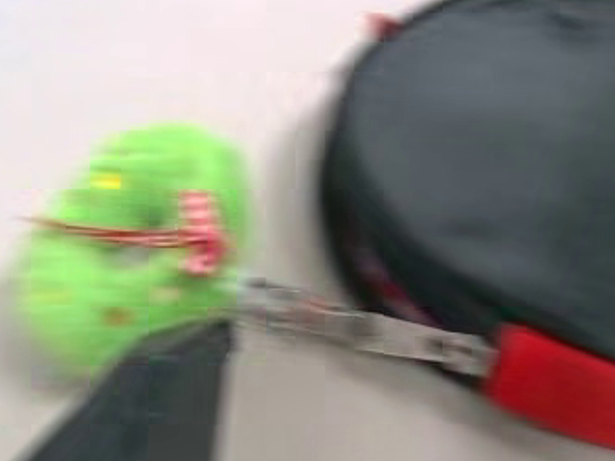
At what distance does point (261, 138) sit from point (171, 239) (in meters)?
0.062

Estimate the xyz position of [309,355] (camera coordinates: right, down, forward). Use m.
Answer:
(0.001, 0.030, 0.170)

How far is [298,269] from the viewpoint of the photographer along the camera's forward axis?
0.188 m

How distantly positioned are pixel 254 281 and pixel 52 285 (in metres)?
0.046

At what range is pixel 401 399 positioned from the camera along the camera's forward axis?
160 mm

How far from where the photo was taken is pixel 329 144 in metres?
0.204

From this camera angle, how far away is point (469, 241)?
0.165m

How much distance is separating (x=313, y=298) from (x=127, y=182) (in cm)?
5.5

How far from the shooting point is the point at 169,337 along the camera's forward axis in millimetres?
93

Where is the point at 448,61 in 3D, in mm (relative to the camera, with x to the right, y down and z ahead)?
(43, -51, 221)

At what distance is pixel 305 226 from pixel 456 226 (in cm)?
4.6

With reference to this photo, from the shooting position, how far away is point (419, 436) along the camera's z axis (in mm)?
152

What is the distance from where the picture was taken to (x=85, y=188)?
18.7 cm

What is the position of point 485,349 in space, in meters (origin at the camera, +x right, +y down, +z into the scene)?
(0.038, 0.025, 0.149)

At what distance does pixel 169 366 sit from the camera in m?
0.080

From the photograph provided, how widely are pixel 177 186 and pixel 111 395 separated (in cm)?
11.3

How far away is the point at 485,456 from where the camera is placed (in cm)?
14.7

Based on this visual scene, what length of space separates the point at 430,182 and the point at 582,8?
0.109m
